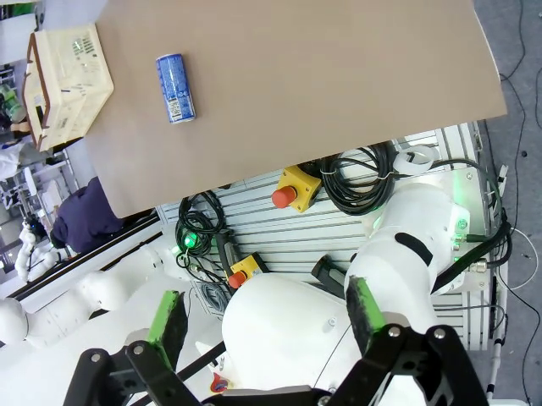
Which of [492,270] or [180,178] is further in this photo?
[180,178]

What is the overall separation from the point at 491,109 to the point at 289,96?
28.5 cm

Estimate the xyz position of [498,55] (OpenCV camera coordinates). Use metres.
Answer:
(0.902, -0.610, 0.871)

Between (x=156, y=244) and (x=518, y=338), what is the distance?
1.788m

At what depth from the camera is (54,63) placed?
607 millimetres

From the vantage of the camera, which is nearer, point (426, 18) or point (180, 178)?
point (426, 18)

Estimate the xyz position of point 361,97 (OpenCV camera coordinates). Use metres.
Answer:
(0.118, -0.147, 0.377)

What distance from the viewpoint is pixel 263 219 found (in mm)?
786

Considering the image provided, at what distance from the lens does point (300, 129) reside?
45.6 cm

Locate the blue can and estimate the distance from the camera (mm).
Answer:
[175,89], 531 mm

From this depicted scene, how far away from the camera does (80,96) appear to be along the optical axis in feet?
2.212

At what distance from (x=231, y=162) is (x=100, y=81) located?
1.629 ft

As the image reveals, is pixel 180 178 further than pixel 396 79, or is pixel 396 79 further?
pixel 180 178

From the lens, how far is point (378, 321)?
10.8cm

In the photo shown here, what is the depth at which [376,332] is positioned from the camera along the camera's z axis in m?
0.102

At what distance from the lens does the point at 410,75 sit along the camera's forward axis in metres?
0.324

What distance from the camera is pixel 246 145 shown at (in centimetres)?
53.5

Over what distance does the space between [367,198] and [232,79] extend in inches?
12.67
